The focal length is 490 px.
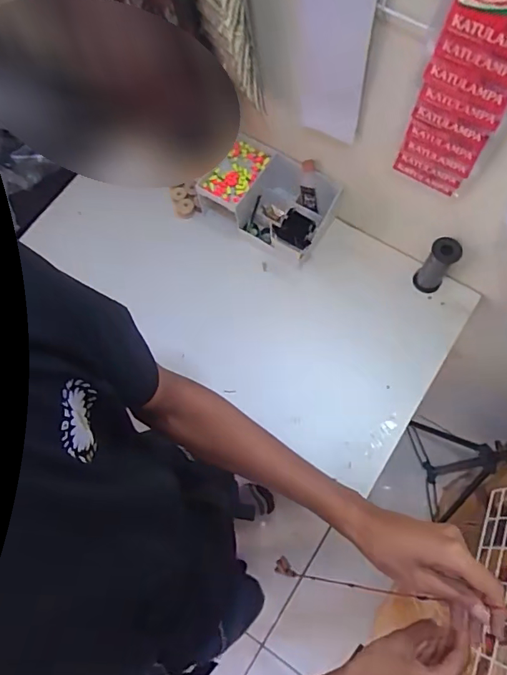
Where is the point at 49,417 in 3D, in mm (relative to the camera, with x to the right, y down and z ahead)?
(-132, 51, 314)

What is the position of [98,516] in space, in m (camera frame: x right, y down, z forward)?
(-0.108, 0.125, 0.340)

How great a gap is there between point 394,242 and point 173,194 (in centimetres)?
43.9

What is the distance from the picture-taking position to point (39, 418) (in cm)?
30.3

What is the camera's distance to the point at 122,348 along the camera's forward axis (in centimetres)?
41.9

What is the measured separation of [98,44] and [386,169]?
2.260ft

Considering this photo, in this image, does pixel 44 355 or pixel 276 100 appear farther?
pixel 276 100

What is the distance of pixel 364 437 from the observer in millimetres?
803

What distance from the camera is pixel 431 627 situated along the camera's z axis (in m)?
0.511

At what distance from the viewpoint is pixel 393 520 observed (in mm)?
471

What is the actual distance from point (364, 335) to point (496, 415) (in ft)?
1.497

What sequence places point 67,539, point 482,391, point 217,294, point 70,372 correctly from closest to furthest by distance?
1. point 67,539
2. point 70,372
3. point 217,294
4. point 482,391

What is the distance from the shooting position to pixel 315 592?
1.299 metres

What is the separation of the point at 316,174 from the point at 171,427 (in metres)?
0.575

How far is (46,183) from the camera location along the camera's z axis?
989 millimetres

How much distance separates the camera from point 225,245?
0.937 m

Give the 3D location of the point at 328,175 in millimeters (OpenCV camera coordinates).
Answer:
(135, -292, 877)

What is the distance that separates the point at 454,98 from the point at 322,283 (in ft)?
1.316

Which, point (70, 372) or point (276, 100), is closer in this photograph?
point (70, 372)

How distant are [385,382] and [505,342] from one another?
0.290 m

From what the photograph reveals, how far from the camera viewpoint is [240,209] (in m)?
0.924

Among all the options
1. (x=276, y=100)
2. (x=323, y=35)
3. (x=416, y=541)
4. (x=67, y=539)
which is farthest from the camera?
(x=276, y=100)

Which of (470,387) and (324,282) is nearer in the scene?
(324,282)
